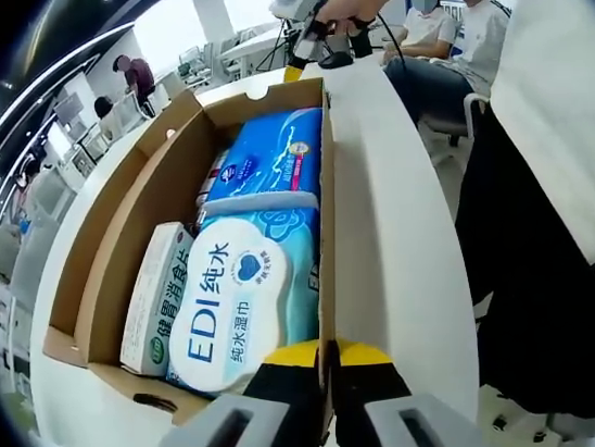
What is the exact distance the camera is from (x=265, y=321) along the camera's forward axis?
0.11m

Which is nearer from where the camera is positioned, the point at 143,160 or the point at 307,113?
the point at 307,113

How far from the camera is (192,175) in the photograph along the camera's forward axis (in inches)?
9.15

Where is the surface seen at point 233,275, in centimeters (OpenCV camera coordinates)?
(-3.8, 3.0, 13.1)

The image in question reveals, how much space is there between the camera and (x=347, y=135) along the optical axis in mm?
289

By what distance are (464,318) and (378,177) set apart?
0.533 ft

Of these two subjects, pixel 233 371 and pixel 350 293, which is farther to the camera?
pixel 350 293

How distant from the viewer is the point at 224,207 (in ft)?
0.58

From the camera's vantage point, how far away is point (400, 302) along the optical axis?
0.506ft

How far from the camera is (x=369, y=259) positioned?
18.2 centimetres

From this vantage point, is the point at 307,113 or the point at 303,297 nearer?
the point at 303,297

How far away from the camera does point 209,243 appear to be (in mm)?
150

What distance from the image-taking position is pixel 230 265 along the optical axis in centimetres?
13.5

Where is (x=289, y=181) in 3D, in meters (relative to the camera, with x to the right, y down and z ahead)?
(-0.006, -0.031, 0.168)

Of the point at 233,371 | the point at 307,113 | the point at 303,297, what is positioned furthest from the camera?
the point at 307,113

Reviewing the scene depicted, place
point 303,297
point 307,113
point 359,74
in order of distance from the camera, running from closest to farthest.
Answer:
1. point 303,297
2. point 307,113
3. point 359,74

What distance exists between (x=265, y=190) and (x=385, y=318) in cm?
13.0

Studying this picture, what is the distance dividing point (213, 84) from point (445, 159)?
2.14 m

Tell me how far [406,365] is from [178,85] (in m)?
4.83

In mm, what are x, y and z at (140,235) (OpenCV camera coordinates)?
(-132, 7, 160)

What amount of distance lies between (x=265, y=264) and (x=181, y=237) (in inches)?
3.28

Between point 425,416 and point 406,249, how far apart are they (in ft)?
0.50

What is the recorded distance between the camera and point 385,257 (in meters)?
0.18
